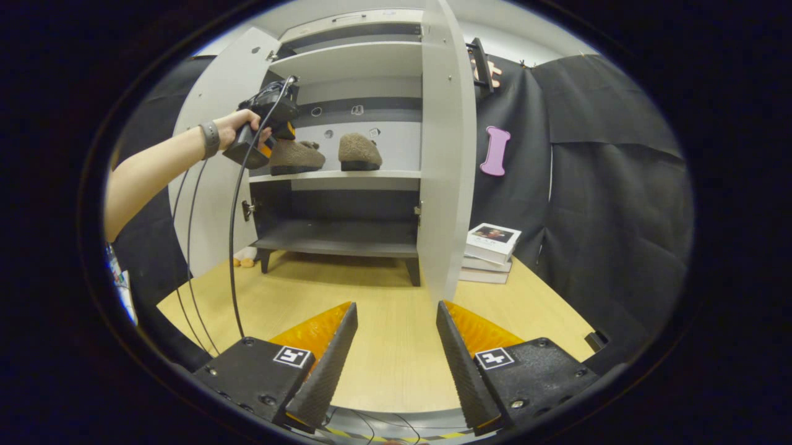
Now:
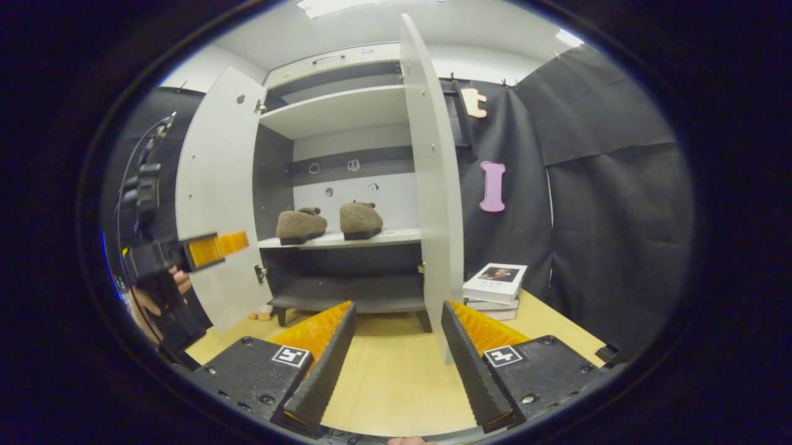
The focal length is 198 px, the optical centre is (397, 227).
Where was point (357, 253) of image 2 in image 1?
[351, 194]
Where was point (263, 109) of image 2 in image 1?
[275, 57]
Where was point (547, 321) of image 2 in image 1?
[537, 293]
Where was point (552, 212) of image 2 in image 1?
[551, 187]
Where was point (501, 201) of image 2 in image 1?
[502, 167]
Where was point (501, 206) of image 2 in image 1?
[501, 171]
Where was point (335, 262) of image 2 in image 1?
[327, 203]
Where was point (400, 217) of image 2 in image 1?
[399, 161]
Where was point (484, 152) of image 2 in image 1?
[491, 118]
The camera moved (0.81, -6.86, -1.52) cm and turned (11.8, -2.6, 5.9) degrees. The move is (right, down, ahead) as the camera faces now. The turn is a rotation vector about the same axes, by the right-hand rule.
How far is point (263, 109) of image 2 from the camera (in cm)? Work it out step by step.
Same point in image 1: (275, 57)
Lens distortion: too large to triangulate
Depth by eye ≈ 42.9 cm
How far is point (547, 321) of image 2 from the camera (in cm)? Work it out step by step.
Same point in image 1: (537, 293)
Lens distortion: too large to triangulate
Depth by eye ≈ 41.4 cm
